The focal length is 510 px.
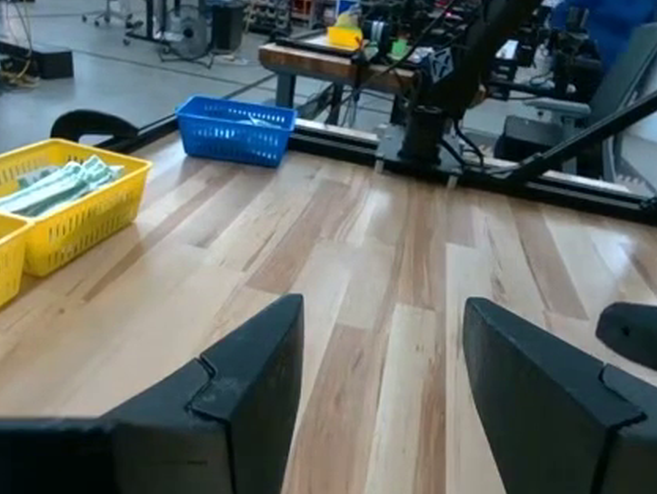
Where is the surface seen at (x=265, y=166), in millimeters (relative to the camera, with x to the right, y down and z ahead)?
(-84, -107, 683)

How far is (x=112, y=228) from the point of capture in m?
0.46

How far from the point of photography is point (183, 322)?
14.73 inches

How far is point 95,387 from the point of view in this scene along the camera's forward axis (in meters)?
0.31

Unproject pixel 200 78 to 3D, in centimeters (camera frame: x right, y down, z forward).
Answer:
(-98.2, -130.0, 393.0)

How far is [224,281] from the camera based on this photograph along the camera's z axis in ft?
1.41

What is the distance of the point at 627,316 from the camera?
316 millimetres

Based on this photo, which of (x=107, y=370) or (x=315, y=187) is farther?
(x=315, y=187)

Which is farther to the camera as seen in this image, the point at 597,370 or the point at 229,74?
the point at 229,74

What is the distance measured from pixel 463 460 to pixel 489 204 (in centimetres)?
44.9

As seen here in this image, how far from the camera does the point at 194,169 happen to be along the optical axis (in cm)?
64.1

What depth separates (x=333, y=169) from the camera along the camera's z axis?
715 mm

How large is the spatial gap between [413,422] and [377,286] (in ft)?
0.52

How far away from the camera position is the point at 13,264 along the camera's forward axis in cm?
35.3

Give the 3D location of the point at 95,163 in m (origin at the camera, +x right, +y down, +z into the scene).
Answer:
(-0.215, -0.077, 0.474)

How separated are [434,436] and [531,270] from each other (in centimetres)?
27.9

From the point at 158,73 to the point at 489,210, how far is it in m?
3.91

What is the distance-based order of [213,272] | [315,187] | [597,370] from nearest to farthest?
1. [597,370]
2. [213,272]
3. [315,187]

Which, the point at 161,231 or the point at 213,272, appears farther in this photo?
the point at 161,231

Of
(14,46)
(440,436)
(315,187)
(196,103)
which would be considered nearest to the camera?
(440,436)

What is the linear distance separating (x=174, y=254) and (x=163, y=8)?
4395 millimetres

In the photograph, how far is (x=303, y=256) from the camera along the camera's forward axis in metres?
0.49

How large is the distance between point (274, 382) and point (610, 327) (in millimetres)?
312
